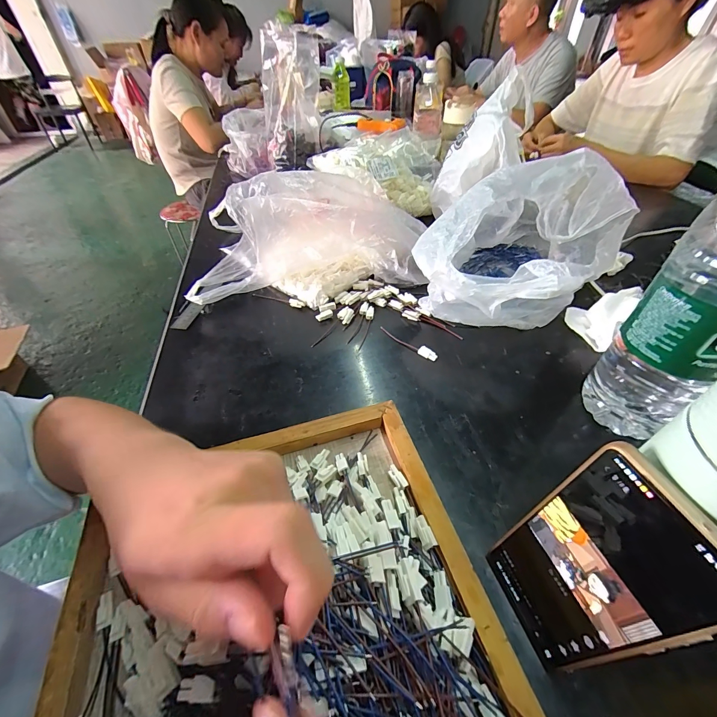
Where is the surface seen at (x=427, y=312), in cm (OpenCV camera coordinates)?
(10.7, -7.1, 52.3)

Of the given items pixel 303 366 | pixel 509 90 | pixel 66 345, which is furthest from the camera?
pixel 66 345

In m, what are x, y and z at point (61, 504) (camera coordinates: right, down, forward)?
(-0.254, 0.125, 0.288)

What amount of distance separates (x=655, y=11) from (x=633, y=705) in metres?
1.42

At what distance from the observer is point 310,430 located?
35.6 cm

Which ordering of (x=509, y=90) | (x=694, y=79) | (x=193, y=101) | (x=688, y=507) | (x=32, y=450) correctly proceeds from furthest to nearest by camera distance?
(x=193, y=101) → (x=694, y=79) → (x=509, y=90) → (x=32, y=450) → (x=688, y=507)

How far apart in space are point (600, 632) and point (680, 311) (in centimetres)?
24.5

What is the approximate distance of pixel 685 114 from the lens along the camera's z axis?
905 millimetres

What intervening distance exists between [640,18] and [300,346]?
4.185 ft

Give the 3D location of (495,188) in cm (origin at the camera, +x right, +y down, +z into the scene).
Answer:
(18.4, -22.7, 45.3)

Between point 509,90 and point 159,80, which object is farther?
point 159,80

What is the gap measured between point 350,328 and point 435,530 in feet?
1.03

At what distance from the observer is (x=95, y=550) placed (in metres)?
0.28

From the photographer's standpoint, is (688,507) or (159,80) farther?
(159,80)

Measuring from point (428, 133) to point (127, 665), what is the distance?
130.0cm

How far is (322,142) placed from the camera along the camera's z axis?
43.07 inches

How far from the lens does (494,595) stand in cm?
26.9

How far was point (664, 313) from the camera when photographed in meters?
0.29

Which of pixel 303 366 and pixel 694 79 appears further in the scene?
pixel 694 79

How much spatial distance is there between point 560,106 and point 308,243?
141.2 cm

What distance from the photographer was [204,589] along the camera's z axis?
132 mm

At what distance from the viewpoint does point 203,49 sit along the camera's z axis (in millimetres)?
1623

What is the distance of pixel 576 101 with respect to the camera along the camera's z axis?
1.25m
